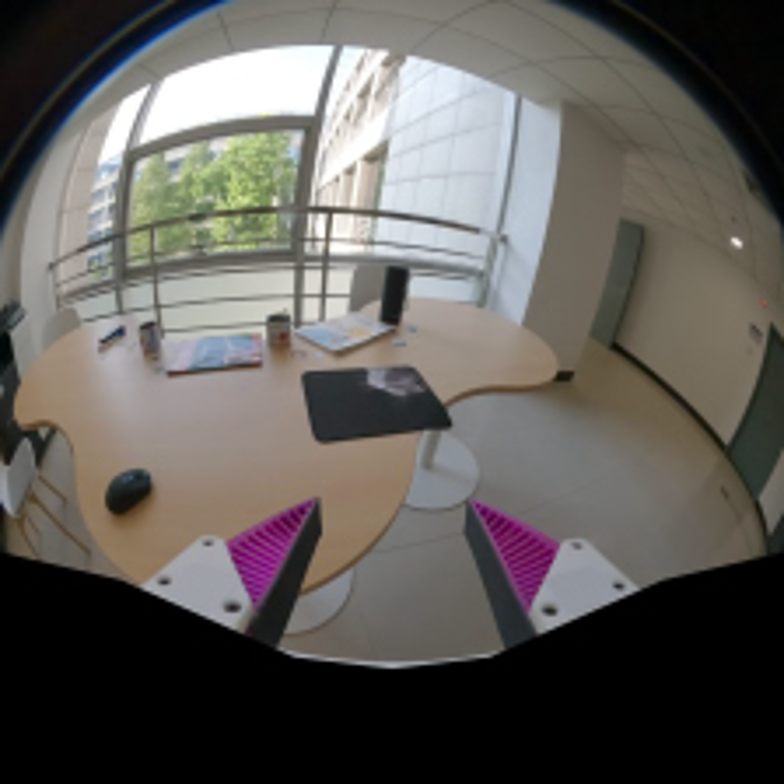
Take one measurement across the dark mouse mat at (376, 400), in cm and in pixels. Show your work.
Actual span: about 28.4 cm
Opposite edges: (308, 408), (430, 394)
Apparent span = sqrt((430 - 308)^2 + (408 - 394)^2) = 123 px
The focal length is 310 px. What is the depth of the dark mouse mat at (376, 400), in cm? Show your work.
Depth = focal length * actual span / apparent span = 310 * 28.4 / 123 = 71.6 cm
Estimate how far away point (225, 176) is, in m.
1.439
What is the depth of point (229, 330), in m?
2.026
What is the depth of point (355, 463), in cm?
51.7
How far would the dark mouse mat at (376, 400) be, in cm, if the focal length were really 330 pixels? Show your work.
Depth = focal length * actual span / apparent span = 330 * 28.4 / 123 = 76.2 cm
